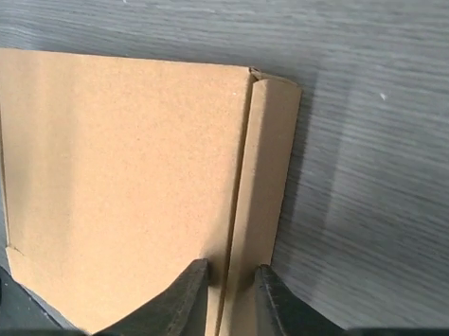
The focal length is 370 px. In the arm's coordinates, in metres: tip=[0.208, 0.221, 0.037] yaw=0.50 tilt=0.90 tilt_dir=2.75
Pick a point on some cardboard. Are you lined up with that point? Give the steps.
Cardboard: at (144, 167)
Going straight down, the gripper lands at: (230, 268)
Error right in the image ≈ -0.042 m
Error up in the image ≈ 0.039 m
Image right, in the arm's axes = (cos(yaw), sin(yaw)) = (cos(0.50), sin(0.50)) = (0.878, 0.479)
Image up, in the arm's axes = (-sin(yaw), cos(yaw)) = (-0.479, 0.878)
Move = error right × image right + error up × image up = -0.042 × (0.878, 0.479) + 0.039 × (-0.479, 0.878) = (-0.056, 0.014) m
Goal = tip + move = (0.208, 0.221) + (-0.056, 0.014) = (0.152, 0.235) m
Length of the move = √((-0.056)² + 0.014²) = 0.058 m
Lined up (within 0.02 m)? 0.058 ≥ 0.02, so no
